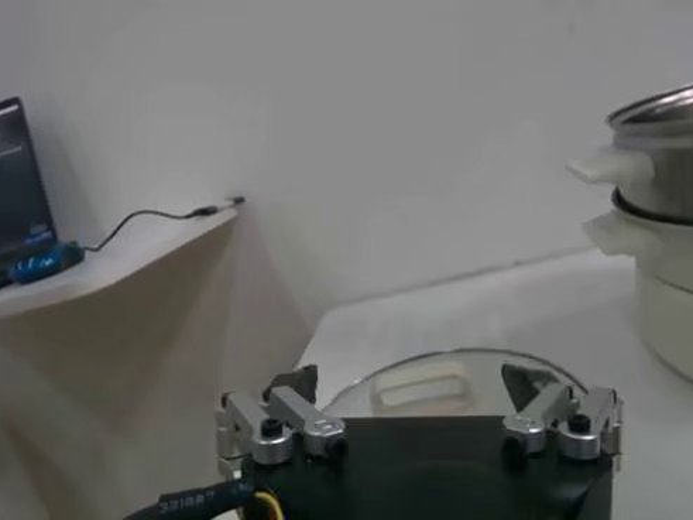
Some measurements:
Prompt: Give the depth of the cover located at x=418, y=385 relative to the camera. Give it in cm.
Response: 40.5

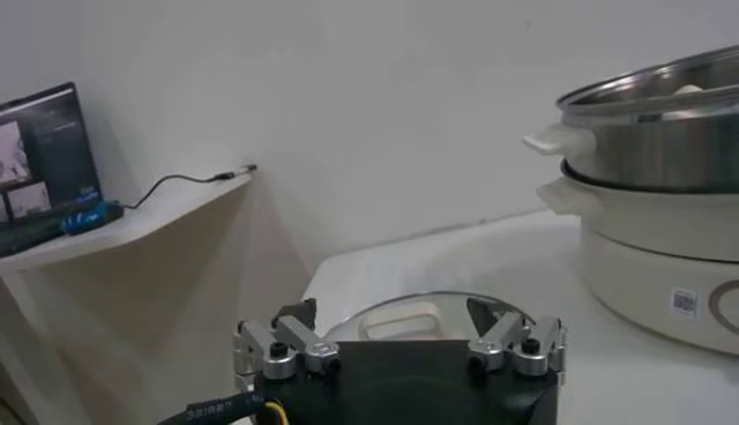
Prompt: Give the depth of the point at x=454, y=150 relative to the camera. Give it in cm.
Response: 71.0

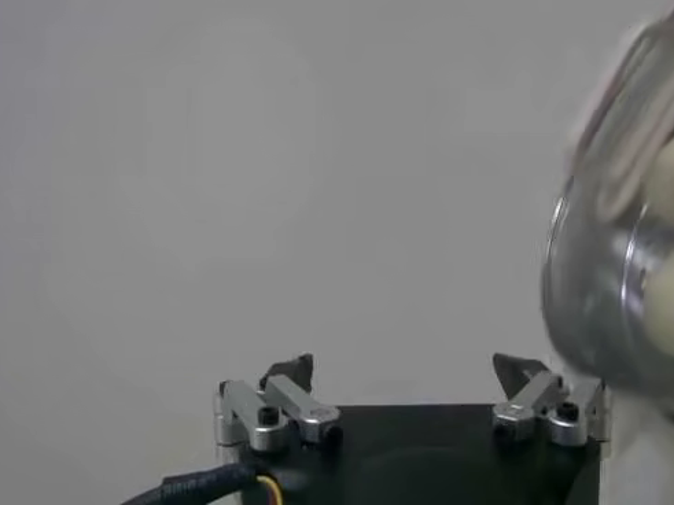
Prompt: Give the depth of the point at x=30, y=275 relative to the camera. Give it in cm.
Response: 66.8

